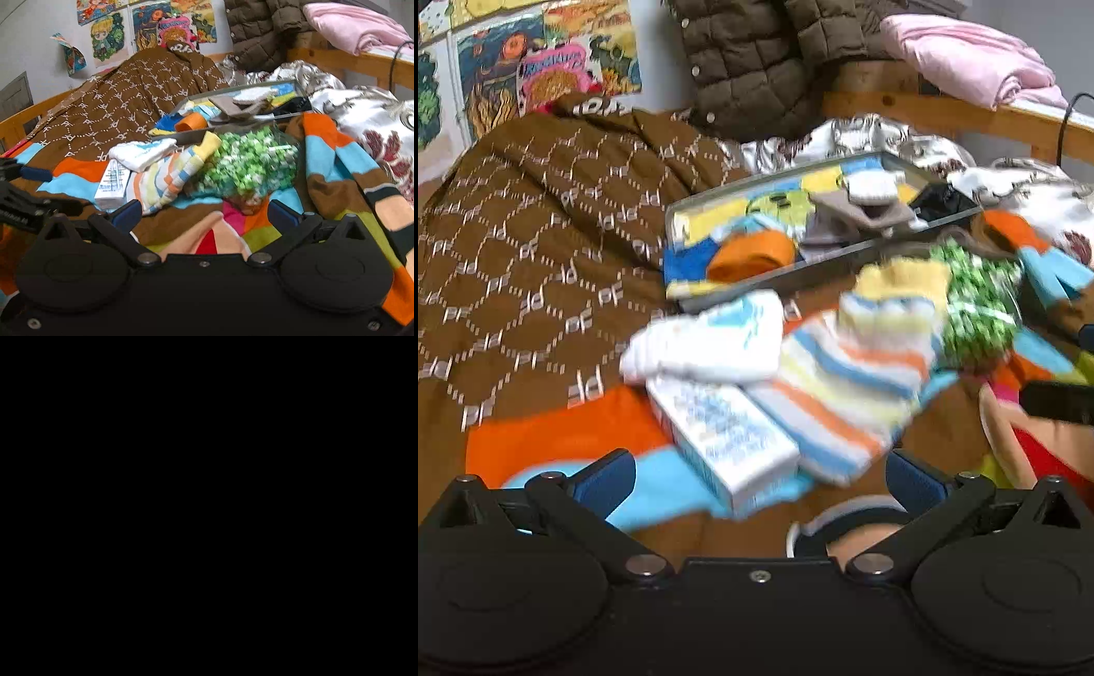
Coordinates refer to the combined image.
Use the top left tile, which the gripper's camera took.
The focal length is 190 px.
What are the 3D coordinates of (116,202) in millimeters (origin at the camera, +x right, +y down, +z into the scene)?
(-183, 64, 339)

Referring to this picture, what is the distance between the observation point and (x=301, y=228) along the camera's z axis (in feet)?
0.259

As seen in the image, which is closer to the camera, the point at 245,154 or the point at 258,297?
the point at 258,297

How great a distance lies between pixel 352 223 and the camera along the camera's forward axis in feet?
0.255

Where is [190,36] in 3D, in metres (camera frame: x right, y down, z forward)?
(-0.140, -0.927, 1.099)

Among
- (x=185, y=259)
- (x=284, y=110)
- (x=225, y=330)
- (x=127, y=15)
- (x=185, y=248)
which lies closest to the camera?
(x=225, y=330)

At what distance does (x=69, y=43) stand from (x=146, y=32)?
0.646 m

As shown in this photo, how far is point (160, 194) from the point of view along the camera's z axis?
1.133 feet

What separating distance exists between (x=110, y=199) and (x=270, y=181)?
0.298m

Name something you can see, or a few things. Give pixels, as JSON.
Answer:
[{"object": "striped sock", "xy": [165, 178]}]

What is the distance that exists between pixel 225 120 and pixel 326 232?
1.309 ft

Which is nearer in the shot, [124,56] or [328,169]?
[328,169]

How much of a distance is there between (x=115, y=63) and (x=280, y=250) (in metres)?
1.479

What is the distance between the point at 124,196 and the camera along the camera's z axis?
340mm

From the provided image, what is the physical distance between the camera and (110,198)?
1.097 feet

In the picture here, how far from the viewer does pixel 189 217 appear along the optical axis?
321 millimetres

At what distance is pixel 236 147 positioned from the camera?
332mm

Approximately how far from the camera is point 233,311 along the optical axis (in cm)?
3.8
